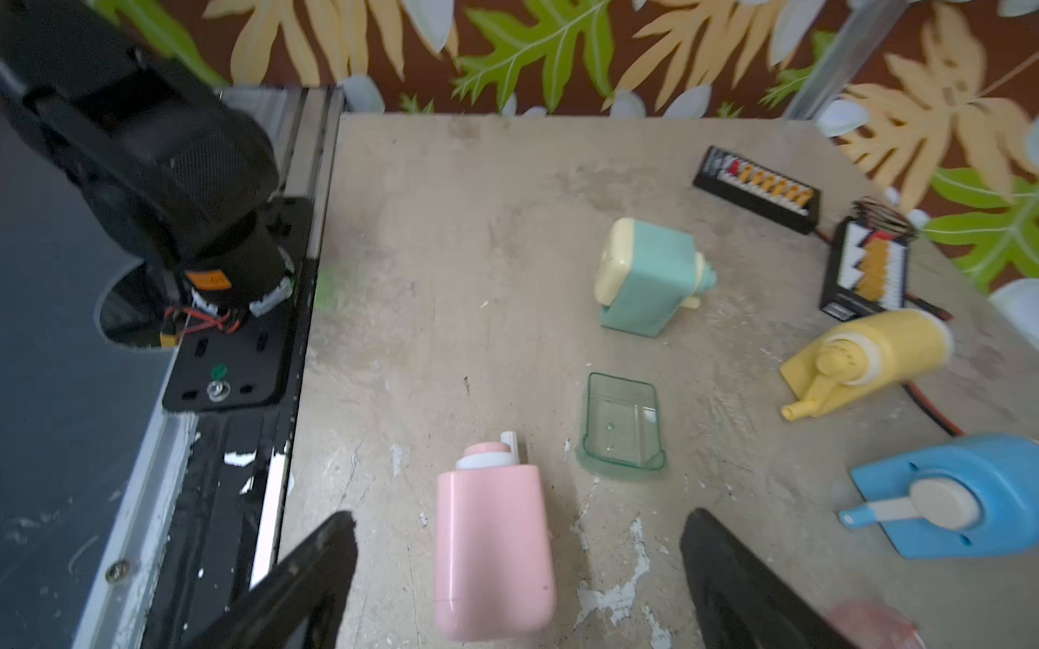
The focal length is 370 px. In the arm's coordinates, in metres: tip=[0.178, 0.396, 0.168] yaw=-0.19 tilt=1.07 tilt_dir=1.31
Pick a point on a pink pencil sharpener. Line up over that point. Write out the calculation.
Pink pencil sharpener: at (492, 544)
Spot straight below the gripper: (495, 557)
Gap right in the image ≈ -0.001 m
Gap up in the image ≈ 0.005 m
Image right, in the arm's axes = (cos(yaw), sin(yaw)) = (cos(-0.19), sin(-0.19)) = (0.982, -0.189)
Image up, in the arm's axes = (-sin(yaw), cos(yaw)) = (0.189, 0.982)
Move = gap right × image right + gap up × image up = -0.001 × (0.982, -0.189) + 0.005 × (0.189, 0.982) = (0.000, 0.005) m
New position = tip + move = (0.178, 0.396) + (0.000, 0.005) = (0.178, 0.401) m
Distance to move = √(0.000² + 0.005²) = 0.005 m
Lined up to begin with (within 0.02 m)? 0.005 < 0.02, so yes
